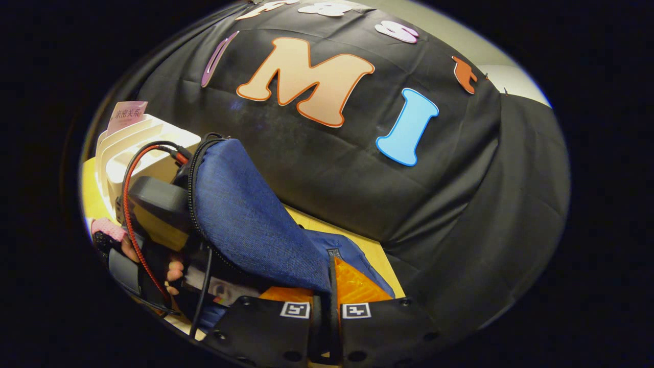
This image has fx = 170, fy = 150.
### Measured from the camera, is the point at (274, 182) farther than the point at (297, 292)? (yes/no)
Yes

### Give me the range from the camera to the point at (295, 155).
Approx. 52.3 centimetres

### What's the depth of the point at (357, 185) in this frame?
Approx. 56.6 centimetres

